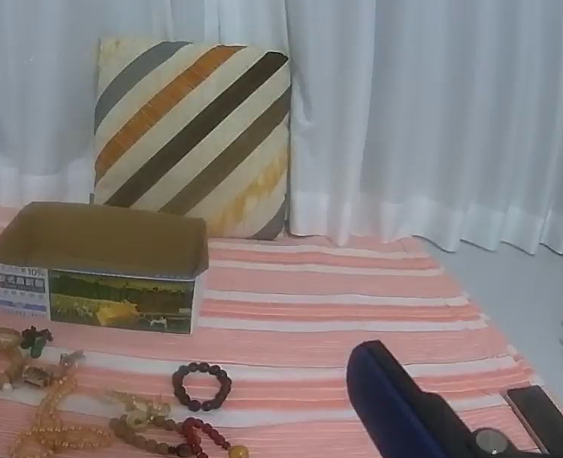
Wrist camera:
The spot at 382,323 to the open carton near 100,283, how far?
roughly 421mm
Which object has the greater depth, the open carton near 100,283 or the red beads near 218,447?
the open carton
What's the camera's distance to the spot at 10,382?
roughly 414mm
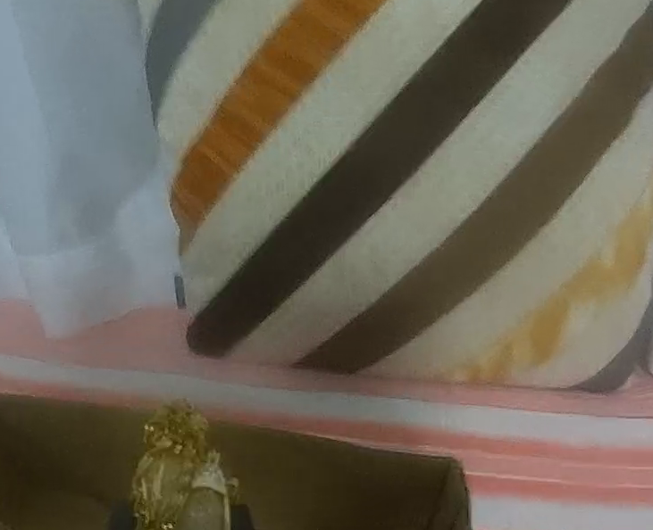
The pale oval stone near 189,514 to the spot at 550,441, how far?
roughly 348mm
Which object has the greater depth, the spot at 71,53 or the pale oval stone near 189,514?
the spot at 71,53
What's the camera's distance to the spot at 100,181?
roughly 431mm
